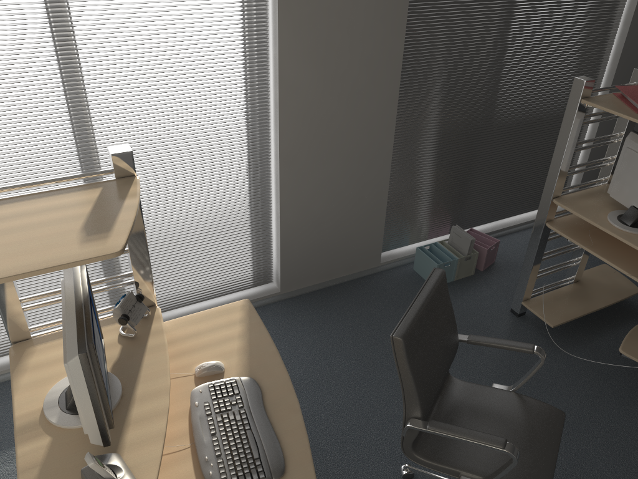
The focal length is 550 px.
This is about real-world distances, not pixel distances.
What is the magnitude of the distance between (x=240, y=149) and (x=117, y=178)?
4.18 ft

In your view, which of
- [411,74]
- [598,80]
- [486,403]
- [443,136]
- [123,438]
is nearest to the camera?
[123,438]

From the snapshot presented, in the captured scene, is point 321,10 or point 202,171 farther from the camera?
point 202,171

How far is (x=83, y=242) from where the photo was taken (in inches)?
62.1

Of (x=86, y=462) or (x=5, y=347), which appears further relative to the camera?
(x=5, y=347)

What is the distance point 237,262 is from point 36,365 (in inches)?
65.3

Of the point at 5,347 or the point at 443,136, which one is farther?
the point at 443,136

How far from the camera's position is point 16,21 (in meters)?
2.45

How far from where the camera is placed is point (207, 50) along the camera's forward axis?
2776 mm

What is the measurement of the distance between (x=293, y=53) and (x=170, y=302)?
1668 millimetres

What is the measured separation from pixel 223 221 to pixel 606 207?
2.20m

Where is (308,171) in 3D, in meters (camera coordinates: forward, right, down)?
(3.35, -0.06, -0.41)

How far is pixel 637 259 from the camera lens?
2.94 meters

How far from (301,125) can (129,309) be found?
1540 mm

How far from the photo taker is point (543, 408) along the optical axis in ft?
7.56

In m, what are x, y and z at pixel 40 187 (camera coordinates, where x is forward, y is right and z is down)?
(2.72, -1.37, -0.26)

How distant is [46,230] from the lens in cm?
162

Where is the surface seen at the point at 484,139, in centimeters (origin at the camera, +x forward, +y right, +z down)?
(401, 120, -73)

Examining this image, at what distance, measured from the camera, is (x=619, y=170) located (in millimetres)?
3003

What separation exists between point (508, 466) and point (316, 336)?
1.70 metres

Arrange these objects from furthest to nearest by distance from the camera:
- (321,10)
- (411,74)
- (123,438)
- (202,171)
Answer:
(411,74) > (202,171) > (321,10) > (123,438)

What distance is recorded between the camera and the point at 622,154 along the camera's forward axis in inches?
118

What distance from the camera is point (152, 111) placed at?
2805 mm
